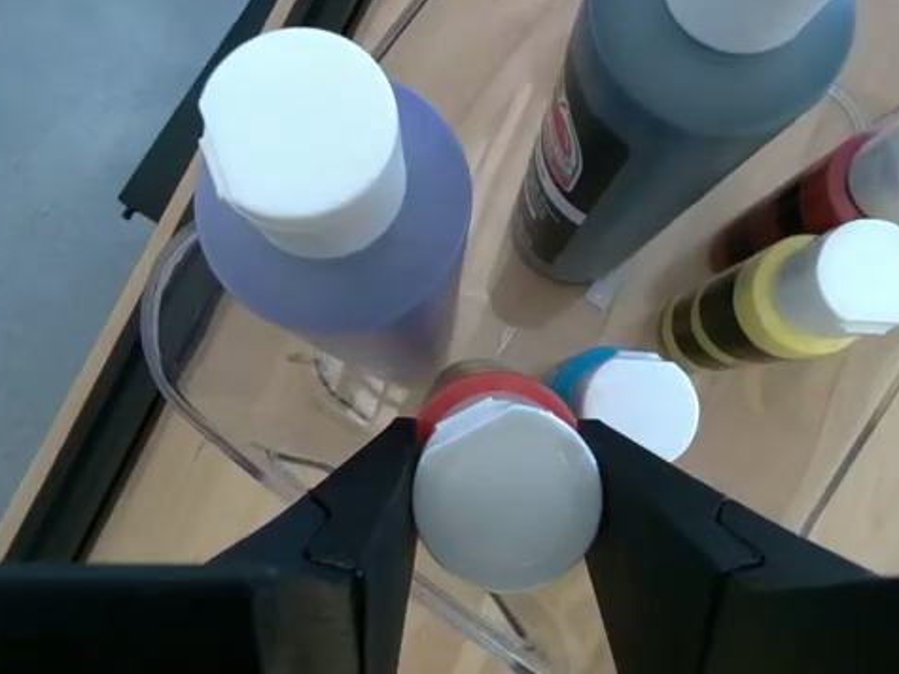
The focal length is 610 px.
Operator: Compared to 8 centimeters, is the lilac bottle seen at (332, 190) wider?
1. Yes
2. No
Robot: 2.
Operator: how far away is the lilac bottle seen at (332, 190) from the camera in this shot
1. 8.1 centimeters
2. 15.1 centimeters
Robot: 1.
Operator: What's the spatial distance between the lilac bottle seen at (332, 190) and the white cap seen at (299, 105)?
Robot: 1.2 centimeters
